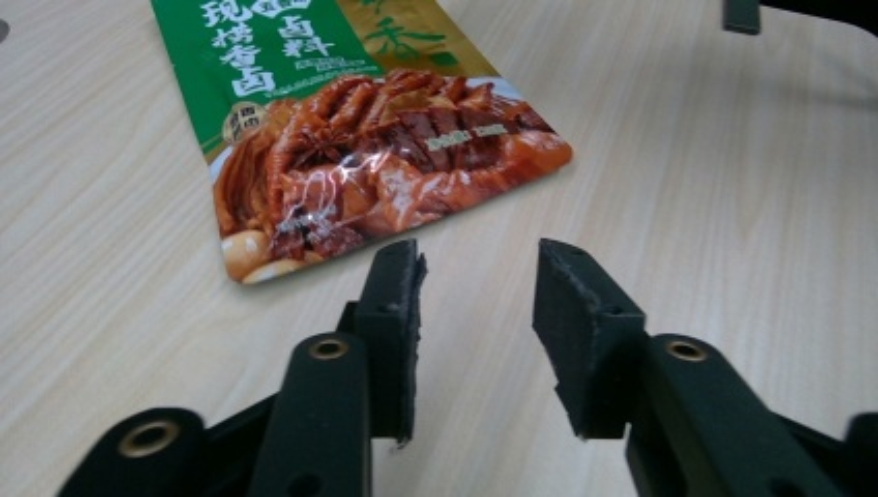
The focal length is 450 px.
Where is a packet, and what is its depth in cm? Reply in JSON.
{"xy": [367, 129], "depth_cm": 21.3}
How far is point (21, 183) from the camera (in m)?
0.212
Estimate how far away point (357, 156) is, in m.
0.204
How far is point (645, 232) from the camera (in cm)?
19.7
